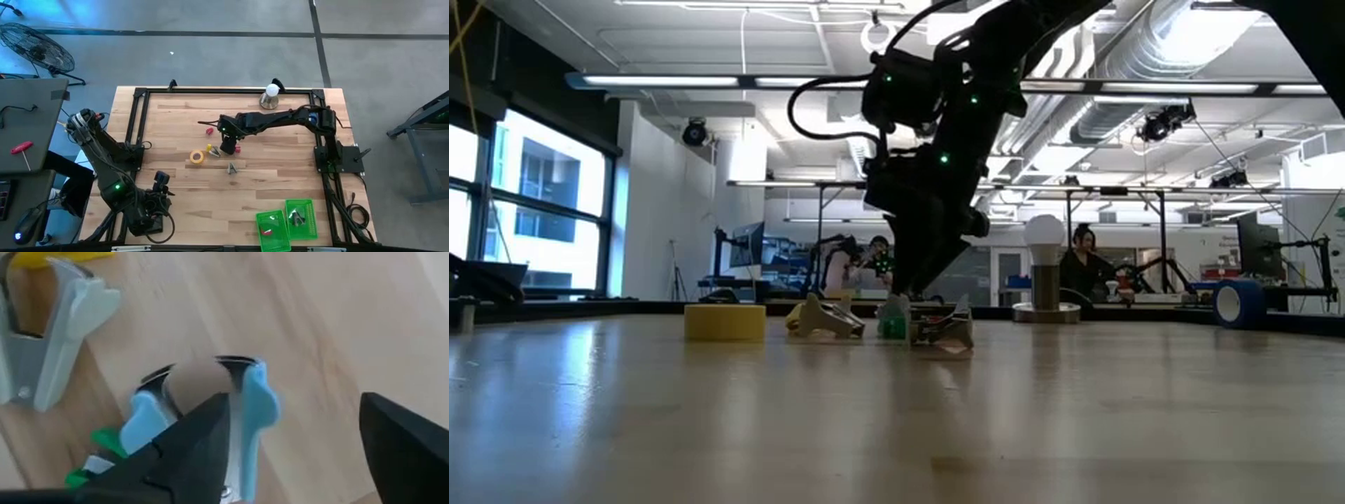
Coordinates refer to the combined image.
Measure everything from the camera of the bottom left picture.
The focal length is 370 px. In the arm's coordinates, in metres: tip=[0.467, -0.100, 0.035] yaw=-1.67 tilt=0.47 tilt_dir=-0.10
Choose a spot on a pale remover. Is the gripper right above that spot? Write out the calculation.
Pale remover: at (21, 333)
Spot straight below the gripper: (293, 399)
Error right in the picture ≈ -0.097 m
Error up in the picture ≈ 0.024 m
Picture right, in the arm's axes = (cos(yaw), sin(yaw)) = (cos(-1.67), sin(-1.67)) = (-0.099, -0.995)
Picture up, in the arm's axes = (-sin(yaw), cos(yaw)) = (0.995, -0.099)
Move = error right · picture right + error up · picture up = -0.097 · (-0.099, -0.995) + 0.024 · (0.995, -0.099) = (0.033, 0.094) m
New position = tip + move = (0.467, -0.100) + (0.033, 0.094) = (0.500, -0.006) m
Distance to move = √(0.033² + 0.094²) = 0.100 m
Lined up (within 0.02 m)? 0.100 ≥ 0.02, so no
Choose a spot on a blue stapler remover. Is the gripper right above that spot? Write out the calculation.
Blue stapler remover: at (257, 406)
Spot straight below the gripper: (293, 399)
Error right in the picture ≈ -0.014 m
Error up in the picture ≈ -0.002 m
Picture right, in the arm's axes = (cos(yaw), sin(yaw)) = (cos(-1.67), sin(-1.67)) = (-0.099, -0.995)
Picture up, in the arm's axes = (-sin(yaw), cos(yaw)) = (0.995, -0.099)
Move = error right · picture right + error up · picture up = -0.014 · (-0.099, -0.995) + (-0.002) · (0.995, -0.099) = (-0.001, 0.014) m
New position = tip + move = (0.467, -0.100) + (-0.001, 0.014) = (0.466, -0.086) m
Distance to move = √((-0.001)² + 0.014²) = 0.014 m
Lined up (within 0.02 m)? 0.014 < 0.02, so yes
